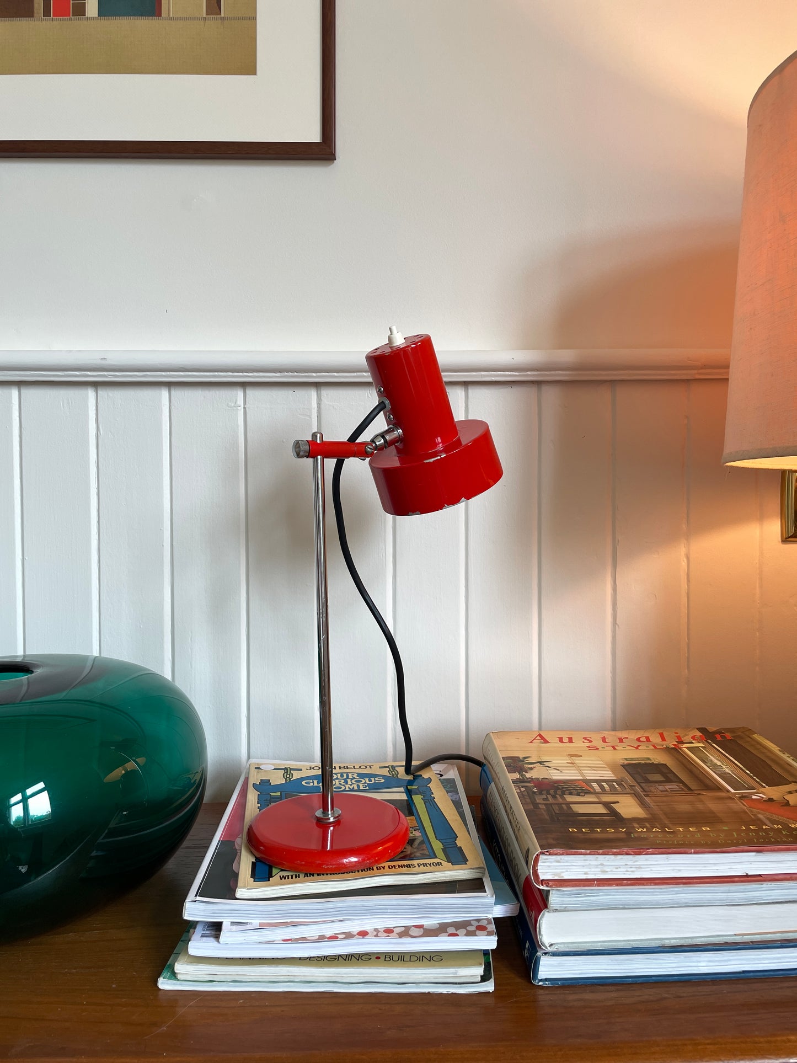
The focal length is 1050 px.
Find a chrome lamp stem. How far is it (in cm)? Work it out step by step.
Pixel: (322, 636)
Edge pixels: (316, 432), (329, 821)
Span in the image = sqrt((329 - 316)^2 + (821 - 432)^2) = 389 px
True span ≈ 30.4 cm
Distance = focal length * true span / span in the image = 1050 * 30.4 / 389 = 82.1 cm
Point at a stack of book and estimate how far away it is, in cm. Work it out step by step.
Pixel: (347, 907)
Edge pixels: (187, 917), (512, 897)
Span in the image = sqrt((512 - 187)^2 + (917 - 897)^2) = 326 px
True span ≈ 22.8 cm
Distance = focal length * true span / span in the image = 1050 * 22.8 / 326 = 73.4 cm
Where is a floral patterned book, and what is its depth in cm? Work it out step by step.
Pixel: (352, 941)
Edge pixels: (188, 947), (494, 934)
Span in the image = sqrt((494 - 188)^2 + (947 - 934)^2) = 306 px
True span ≈ 21.2 cm
Distance = focal length * true span / span in the image = 1050 * 21.2 / 306 = 72.7 cm
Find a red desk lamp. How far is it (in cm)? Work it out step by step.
Pixel: (404, 487)
Edge pixels: (315, 870), (429, 338)
Span in the image = sqrt((429 - 315)^2 + (870 - 338)^2) = 544 px
True span ≈ 40.2 cm
Distance = focal length * true span / span in the image = 1050 * 40.2 / 544 = 77.6 cm
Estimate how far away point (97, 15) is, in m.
1.031
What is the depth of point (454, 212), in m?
1.052
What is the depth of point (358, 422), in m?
1.044
